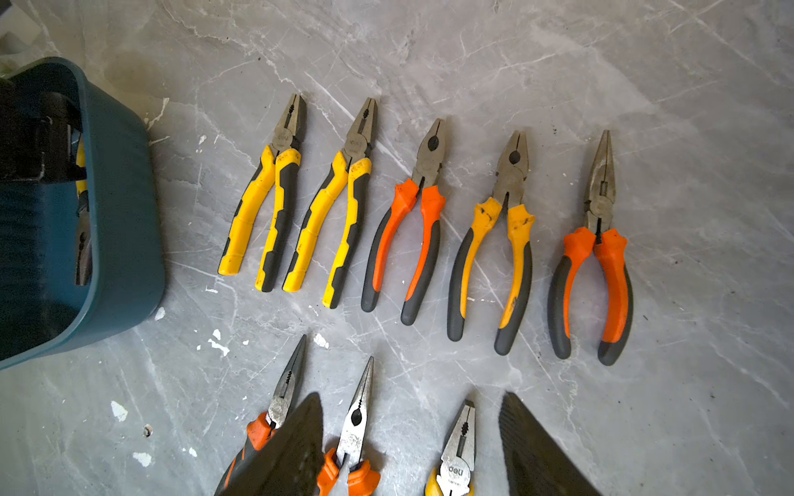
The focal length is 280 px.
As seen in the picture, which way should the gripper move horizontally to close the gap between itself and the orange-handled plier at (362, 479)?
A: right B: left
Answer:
B
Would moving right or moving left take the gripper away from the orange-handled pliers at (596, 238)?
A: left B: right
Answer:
A
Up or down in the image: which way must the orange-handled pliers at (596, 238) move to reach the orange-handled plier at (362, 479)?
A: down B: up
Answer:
A
